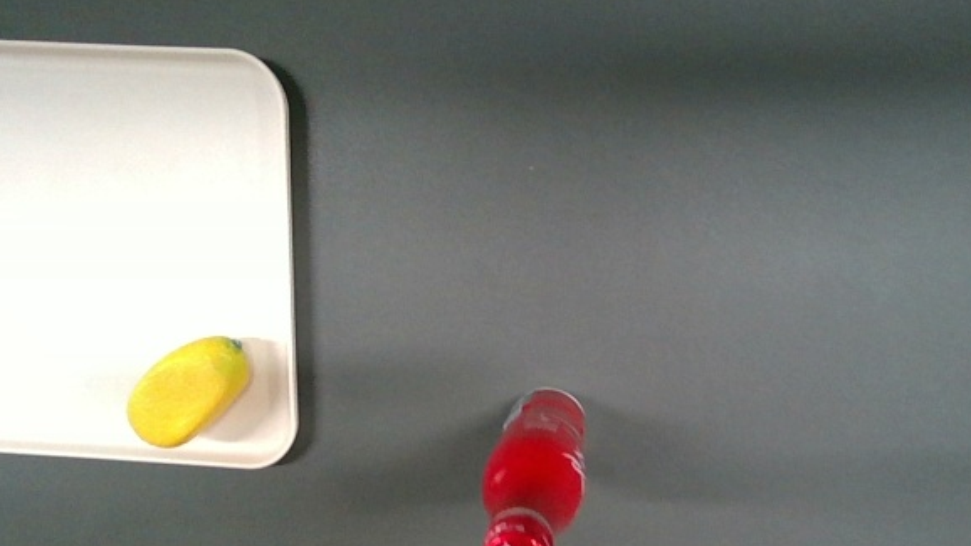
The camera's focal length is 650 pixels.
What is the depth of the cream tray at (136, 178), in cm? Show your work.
Real size ≈ 27.1 cm
Edge pixels: (149, 47), (149, 461)
Size in the image = 461 − 47 = 414 px
Depth = focal length × real size ÷ size in the image = 650 × 27.1 ÷ 414 = 42.5 cm
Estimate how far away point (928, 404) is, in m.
0.417
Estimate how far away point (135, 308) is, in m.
0.429
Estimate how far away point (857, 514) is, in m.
0.434
